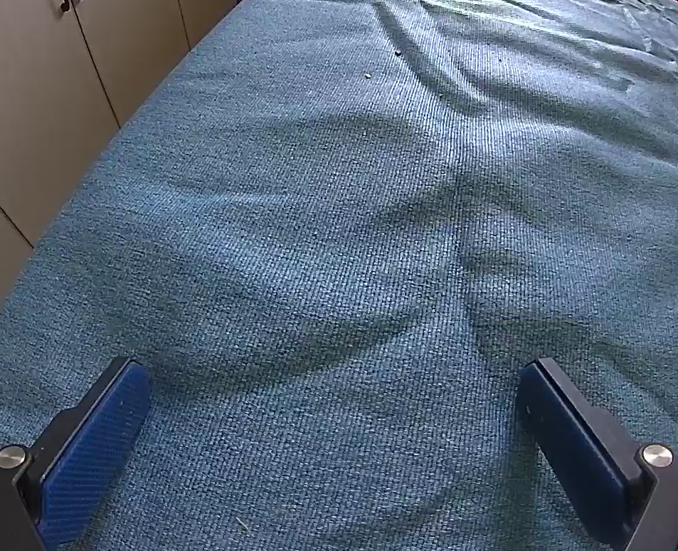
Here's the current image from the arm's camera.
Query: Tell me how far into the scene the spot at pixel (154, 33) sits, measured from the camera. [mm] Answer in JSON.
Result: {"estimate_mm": 972}
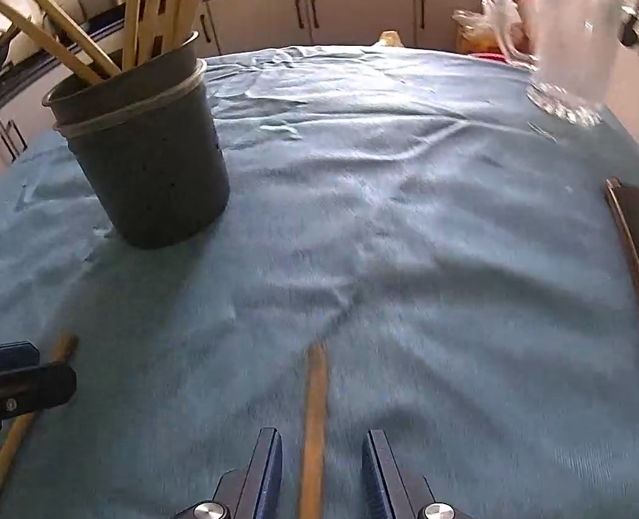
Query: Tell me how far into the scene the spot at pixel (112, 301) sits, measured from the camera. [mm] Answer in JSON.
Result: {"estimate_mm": 178}
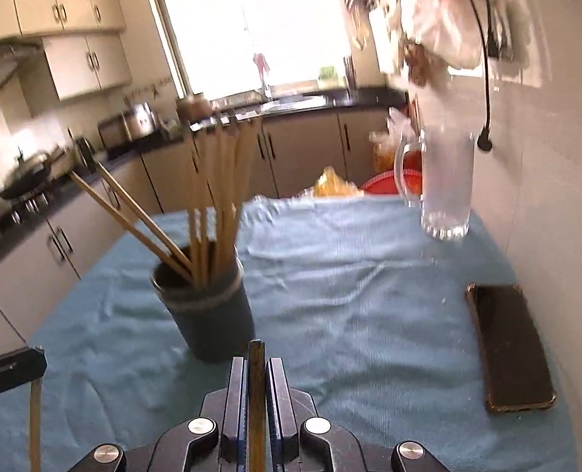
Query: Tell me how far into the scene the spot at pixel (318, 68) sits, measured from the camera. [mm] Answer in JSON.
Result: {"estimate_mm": 1782}
